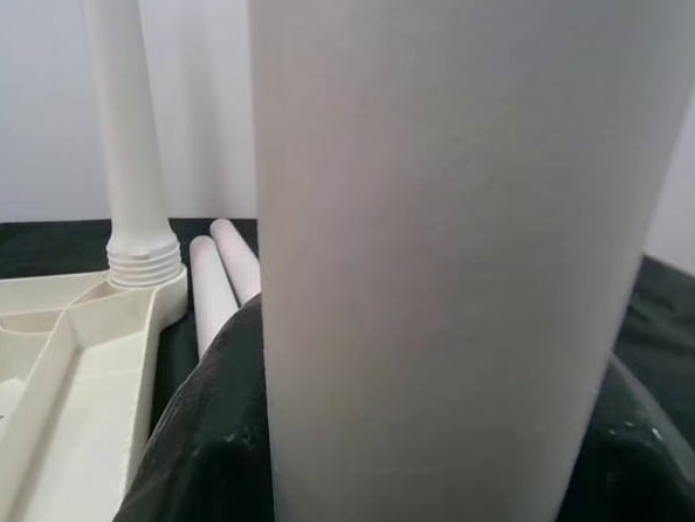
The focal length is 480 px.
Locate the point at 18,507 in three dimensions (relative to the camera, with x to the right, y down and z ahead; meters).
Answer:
(-0.143, 0.107, 0.206)

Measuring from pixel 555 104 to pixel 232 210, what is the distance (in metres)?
0.489

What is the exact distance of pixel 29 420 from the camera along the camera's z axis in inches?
9.35

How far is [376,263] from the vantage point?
53mm

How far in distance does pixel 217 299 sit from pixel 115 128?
0.442ft

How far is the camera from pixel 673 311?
0.400 meters

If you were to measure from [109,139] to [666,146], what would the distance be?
32.3 centimetres

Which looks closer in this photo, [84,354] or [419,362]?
[419,362]

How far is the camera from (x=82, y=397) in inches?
10.81

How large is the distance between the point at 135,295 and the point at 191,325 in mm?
49

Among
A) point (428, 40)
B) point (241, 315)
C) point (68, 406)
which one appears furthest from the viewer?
point (68, 406)

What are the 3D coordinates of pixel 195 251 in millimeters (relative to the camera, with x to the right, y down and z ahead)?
(-139, -9, 433)

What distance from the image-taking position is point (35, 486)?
0.710 feet

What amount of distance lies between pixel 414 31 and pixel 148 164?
31.0 centimetres

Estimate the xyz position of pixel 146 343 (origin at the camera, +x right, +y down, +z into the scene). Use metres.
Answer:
(-0.116, 0.048, 0.271)

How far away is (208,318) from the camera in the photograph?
32.5 cm

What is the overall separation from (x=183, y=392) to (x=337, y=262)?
0.030 metres

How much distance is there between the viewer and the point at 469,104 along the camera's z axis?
4.5 cm

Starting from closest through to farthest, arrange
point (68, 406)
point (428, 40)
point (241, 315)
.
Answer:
1. point (428, 40)
2. point (241, 315)
3. point (68, 406)

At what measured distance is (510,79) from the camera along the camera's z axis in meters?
0.044

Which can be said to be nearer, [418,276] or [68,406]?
[418,276]

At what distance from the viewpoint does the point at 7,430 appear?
21.7cm
